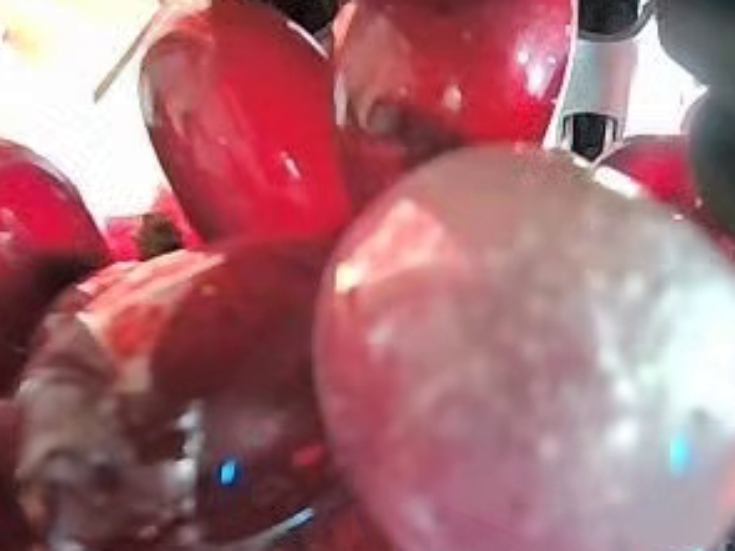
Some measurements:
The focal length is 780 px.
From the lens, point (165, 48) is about 8 centimeters away.
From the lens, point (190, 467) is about 7 centimeters away.
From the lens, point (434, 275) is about 6 centimeters away.
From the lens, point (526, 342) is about 6 centimeters away.
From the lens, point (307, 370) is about 7 centimeters away.
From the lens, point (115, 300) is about 7 centimeters away.
